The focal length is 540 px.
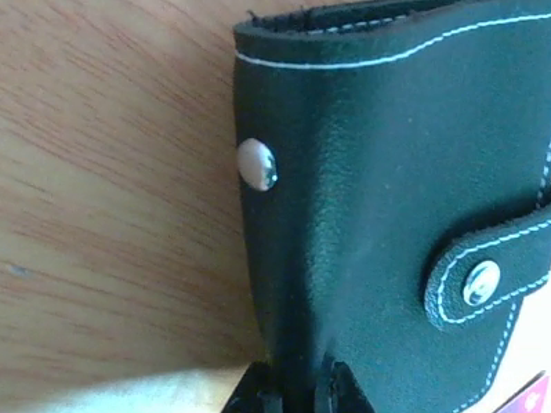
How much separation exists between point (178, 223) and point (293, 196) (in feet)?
0.068

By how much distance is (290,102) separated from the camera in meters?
0.067

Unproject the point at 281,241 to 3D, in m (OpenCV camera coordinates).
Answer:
(0.001, 0.005, 0.075)

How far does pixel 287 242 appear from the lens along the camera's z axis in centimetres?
7.5

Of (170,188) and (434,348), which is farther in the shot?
(434,348)

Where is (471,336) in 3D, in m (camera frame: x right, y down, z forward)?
(0.043, 0.029, 0.118)

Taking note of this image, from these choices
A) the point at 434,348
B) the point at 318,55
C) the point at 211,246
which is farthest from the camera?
the point at 434,348

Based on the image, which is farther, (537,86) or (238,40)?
(537,86)

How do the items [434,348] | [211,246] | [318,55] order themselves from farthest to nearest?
[434,348] > [211,246] > [318,55]

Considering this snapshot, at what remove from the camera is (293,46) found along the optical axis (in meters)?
0.064

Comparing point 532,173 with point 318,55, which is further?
point 532,173

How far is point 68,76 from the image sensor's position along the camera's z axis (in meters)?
0.065

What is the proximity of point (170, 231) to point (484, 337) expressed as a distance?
79mm

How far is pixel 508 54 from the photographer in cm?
8.6

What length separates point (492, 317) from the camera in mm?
119

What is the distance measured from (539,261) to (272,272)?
6.4 centimetres

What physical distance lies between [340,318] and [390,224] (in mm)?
17

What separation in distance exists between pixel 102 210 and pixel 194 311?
26 mm

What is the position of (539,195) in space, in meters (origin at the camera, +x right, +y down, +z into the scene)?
(0.054, -0.002, 0.108)

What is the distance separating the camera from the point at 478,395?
0.135 m

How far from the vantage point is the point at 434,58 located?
0.076 m

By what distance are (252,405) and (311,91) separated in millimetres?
43

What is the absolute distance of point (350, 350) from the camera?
0.308 feet
